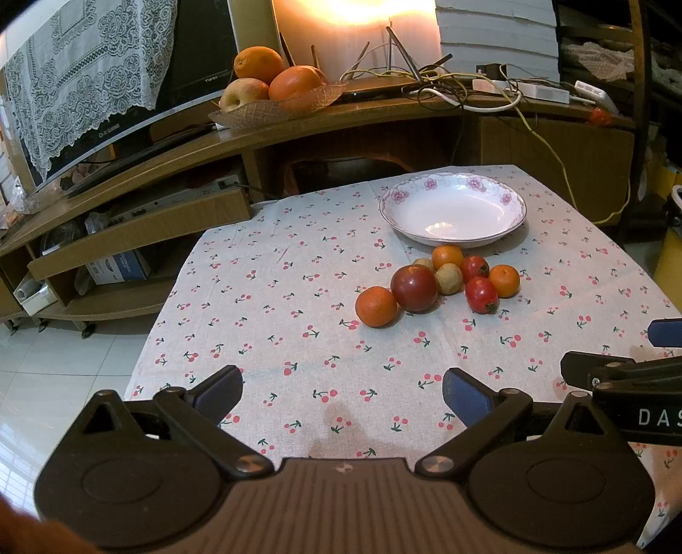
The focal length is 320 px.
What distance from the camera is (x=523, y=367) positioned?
0.212 meters

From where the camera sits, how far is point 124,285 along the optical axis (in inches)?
26.51

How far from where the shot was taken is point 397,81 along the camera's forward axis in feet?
1.733

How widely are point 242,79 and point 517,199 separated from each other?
434 millimetres

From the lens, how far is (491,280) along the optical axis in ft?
0.872

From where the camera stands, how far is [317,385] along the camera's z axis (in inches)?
9.36

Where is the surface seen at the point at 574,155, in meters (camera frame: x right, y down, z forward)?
(0.461, -0.279, 0.462)

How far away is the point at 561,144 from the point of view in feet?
1.484

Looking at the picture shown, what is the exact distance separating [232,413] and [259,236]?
0.272m

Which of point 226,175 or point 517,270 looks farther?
point 226,175

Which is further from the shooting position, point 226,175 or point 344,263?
point 226,175

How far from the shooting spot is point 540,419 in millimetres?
79

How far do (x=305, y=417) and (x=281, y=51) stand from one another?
2.193 ft

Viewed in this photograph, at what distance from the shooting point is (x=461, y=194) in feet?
1.329

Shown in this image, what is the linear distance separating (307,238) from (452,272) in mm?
202

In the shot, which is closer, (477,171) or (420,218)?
(420,218)

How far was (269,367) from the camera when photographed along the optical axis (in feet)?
0.837

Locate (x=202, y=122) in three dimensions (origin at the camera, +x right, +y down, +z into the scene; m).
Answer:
(-0.372, -0.456, 0.688)

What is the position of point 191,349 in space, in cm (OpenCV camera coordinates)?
(-15.0, 5.4, 28.4)

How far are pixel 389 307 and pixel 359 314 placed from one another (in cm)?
2.6

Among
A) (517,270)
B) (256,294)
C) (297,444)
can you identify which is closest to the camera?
(297,444)

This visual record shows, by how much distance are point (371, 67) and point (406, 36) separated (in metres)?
0.133

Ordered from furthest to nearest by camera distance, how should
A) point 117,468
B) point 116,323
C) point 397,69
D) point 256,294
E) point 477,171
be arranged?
point 116,323
point 397,69
point 477,171
point 256,294
point 117,468
